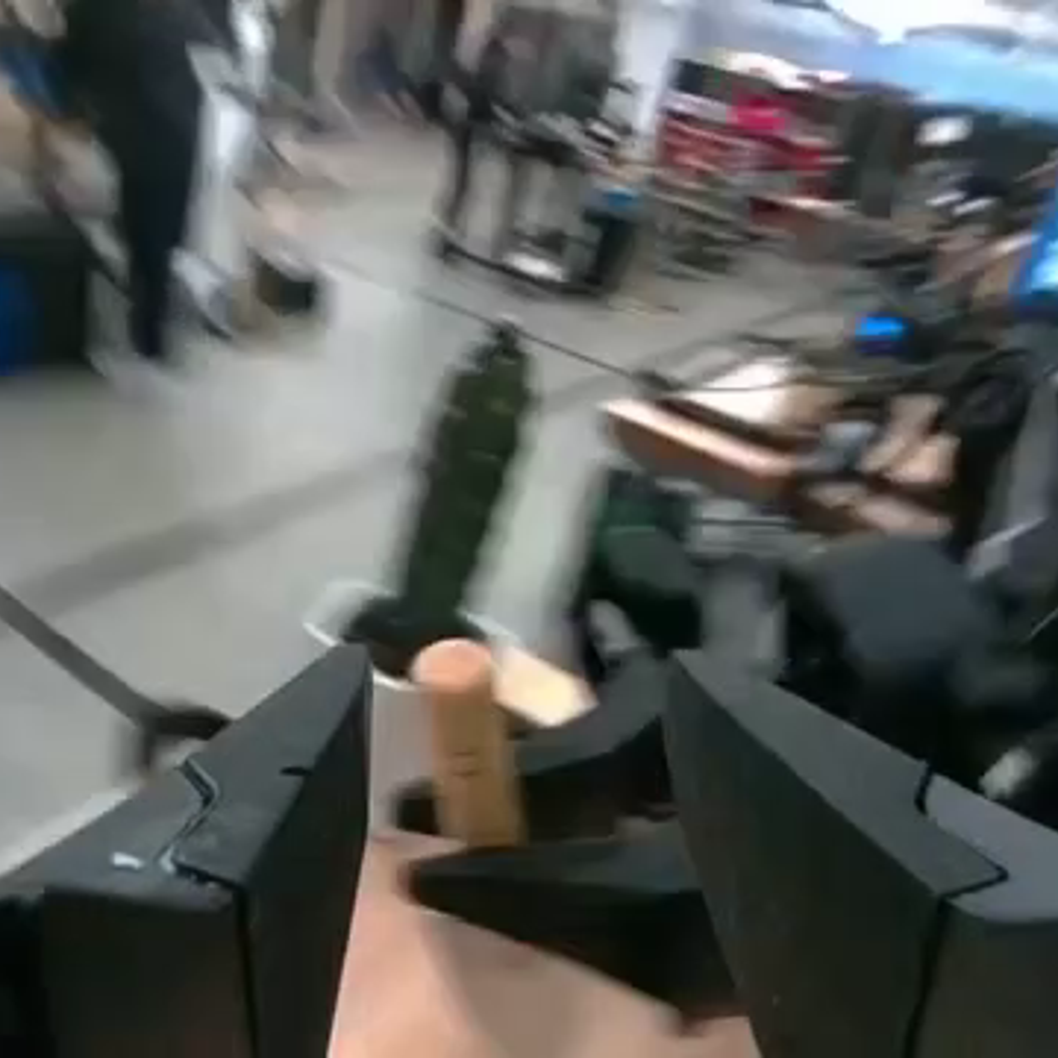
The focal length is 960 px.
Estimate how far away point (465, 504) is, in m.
0.606
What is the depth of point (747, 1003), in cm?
8.3
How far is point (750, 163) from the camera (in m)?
5.042
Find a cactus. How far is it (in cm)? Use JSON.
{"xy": [415, 618], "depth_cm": 65.3}
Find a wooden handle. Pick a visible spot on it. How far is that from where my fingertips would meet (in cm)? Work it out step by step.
Where the fingertips would meet: at (514, 704), depth ≈ 11.0 cm
Wooden handle: at (456, 674), depth ≈ 20.3 cm
Ahead = object depth - fingertip depth = 20.3 - 11.0 = 9.3 cm
Right of the fingertips ≈ -0.4 cm
Down from the fingertips ≈ 1.0 cm
Straight-line distance = sqrt(ahead^2 + right^2 + down^2) = sqrt(9.3^2 + (-0.4)^2 + 1.0^2) = 9.4 cm
